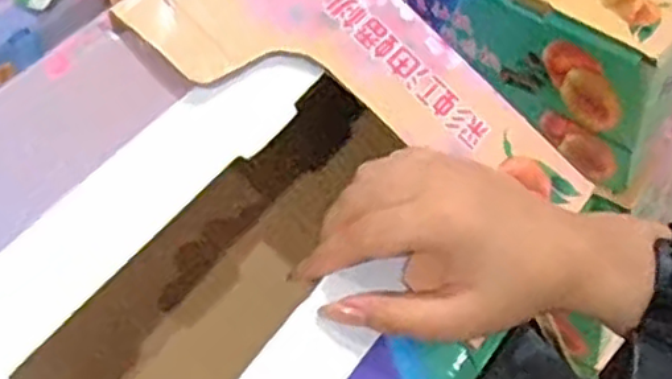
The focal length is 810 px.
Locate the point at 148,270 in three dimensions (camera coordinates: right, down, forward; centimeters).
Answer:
(-9.7, 4.2, 45.0)

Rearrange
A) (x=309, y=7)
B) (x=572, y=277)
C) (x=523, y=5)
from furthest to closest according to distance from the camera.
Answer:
(x=523, y=5), (x=309, y=7), (x=572, y=277)

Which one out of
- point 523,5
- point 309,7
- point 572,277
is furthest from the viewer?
point 523,5

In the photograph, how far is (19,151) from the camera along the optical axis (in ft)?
1.220

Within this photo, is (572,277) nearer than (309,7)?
Yes

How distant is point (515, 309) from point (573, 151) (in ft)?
1.265

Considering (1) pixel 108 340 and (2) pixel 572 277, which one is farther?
(1) pixel 108 340

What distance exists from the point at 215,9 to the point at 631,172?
0.436 m

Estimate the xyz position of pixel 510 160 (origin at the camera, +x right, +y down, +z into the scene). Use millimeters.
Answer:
(98, -16, 446)

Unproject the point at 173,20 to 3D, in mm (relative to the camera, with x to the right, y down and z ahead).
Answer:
(-76, -81, 402)

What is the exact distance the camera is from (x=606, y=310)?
37.1 centimetres

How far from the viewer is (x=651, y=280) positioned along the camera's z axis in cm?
37.5

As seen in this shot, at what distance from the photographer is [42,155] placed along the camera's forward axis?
0.377 meters

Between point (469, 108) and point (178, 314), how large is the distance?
192mm

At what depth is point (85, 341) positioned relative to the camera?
0.433 m

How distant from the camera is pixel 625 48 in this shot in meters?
0.573

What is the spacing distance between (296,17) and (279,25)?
11 millimetres

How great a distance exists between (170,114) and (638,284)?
9.24 inches

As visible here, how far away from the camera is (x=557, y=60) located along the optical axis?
2.062 feet

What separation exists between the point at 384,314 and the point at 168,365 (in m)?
0.133

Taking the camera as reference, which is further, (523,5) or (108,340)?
(523,5)

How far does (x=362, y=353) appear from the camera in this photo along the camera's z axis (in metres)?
0.387

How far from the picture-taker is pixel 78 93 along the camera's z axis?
385 millimetres
